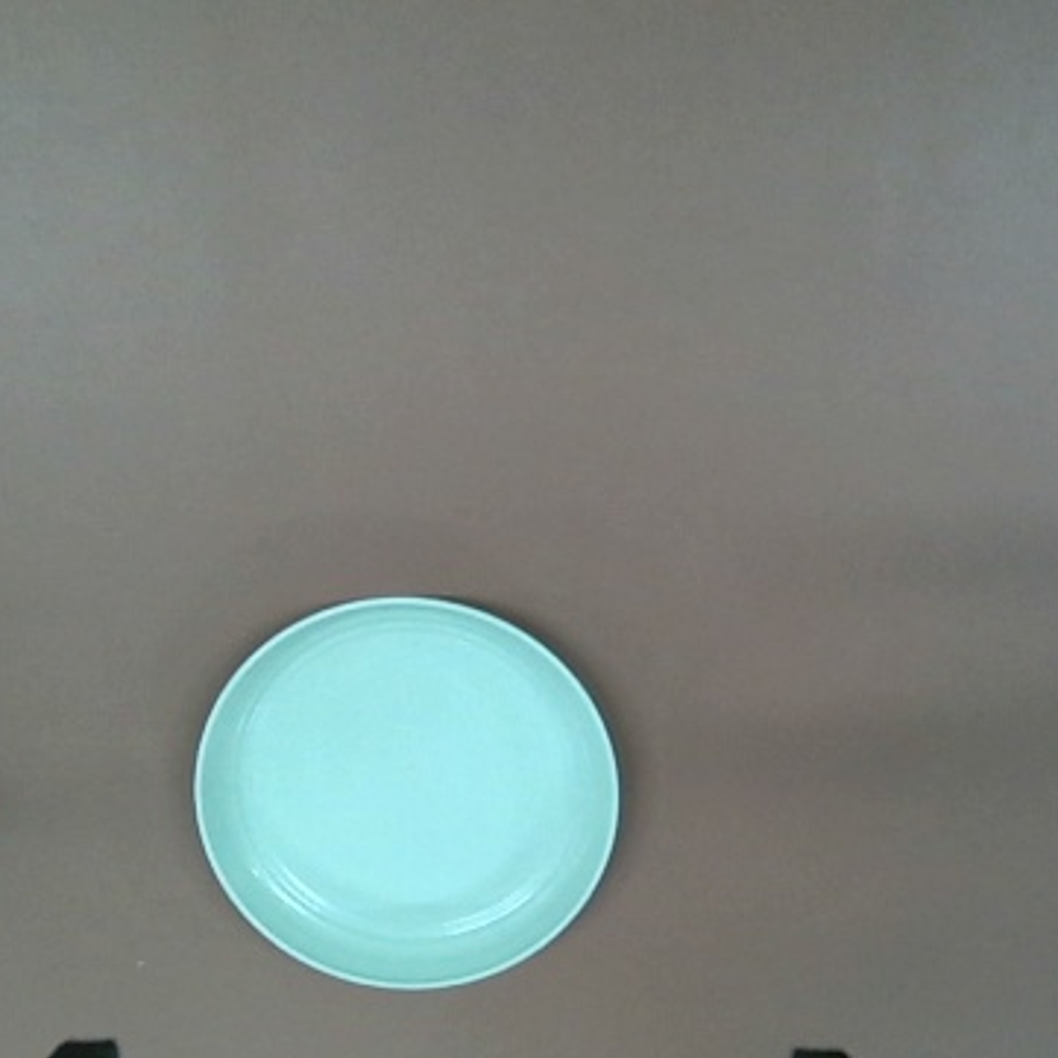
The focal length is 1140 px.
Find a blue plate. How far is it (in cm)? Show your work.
Pixel: (405, 772)
Edges: (197, 792), (616, 792)
Span in the image = 616 - 197 = 419 px
Physical span ~ 19.7 cm
Depth = focal length * physical span / span in the image = 1140 * 19.7 / 419 = 53.6 cm
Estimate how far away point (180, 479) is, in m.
0.51
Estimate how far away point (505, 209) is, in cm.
48.5
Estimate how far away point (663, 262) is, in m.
0.49
